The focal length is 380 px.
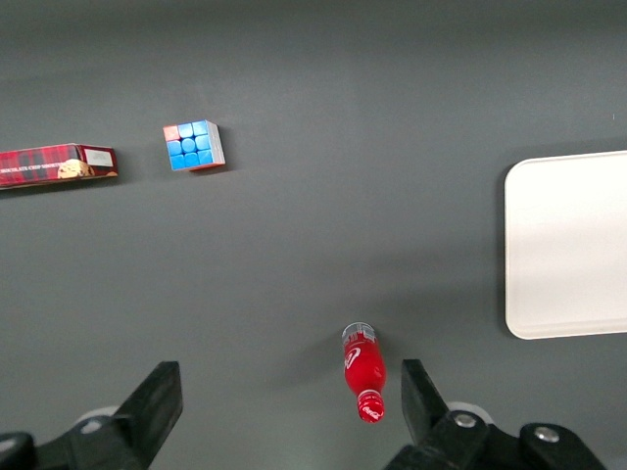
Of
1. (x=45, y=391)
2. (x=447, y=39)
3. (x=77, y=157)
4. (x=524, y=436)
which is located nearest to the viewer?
(x=524, y=436)

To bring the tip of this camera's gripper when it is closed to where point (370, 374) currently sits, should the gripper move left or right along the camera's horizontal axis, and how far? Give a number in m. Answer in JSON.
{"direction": "right", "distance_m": 0.077}

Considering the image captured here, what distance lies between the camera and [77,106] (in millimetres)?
531

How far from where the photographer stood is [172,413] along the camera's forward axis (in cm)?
14.1

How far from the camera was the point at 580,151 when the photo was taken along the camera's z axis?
0.53 m

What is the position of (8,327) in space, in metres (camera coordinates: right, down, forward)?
(-0.480, 0.136, 0.589)

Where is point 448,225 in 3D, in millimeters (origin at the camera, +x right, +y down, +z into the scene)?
(190, -21, 549)

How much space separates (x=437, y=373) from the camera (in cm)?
58.8

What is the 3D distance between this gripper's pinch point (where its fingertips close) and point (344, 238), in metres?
0.40

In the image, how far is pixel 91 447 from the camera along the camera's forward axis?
9.4cm

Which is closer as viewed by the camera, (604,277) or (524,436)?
(524,436)

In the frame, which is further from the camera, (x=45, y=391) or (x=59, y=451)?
(x=45, y=391)

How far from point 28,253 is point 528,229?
739mm

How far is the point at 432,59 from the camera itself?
1.677 ft

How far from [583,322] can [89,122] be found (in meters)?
0.78

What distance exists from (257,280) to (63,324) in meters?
0.31

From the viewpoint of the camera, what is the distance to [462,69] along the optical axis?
512 millimetres

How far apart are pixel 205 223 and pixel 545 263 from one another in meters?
0.50

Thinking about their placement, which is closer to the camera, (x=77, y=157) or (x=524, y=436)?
(x=524, y=436)

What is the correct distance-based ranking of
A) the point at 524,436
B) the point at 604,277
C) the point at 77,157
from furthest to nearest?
the point at 604,277 > the point at 77,157 > the point at 524,436

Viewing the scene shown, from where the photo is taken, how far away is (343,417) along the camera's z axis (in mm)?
604

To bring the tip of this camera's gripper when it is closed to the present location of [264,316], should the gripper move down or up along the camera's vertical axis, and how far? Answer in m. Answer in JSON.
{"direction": "down", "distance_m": 0.064}

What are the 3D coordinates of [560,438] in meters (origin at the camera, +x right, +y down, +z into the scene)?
(0.059, 0.048, 0.092)

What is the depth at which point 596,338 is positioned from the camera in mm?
572

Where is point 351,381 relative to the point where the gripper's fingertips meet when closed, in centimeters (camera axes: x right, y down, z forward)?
(5.5, 12.1, 30.1)

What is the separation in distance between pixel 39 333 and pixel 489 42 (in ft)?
2.58

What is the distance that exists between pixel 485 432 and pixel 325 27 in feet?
1.74
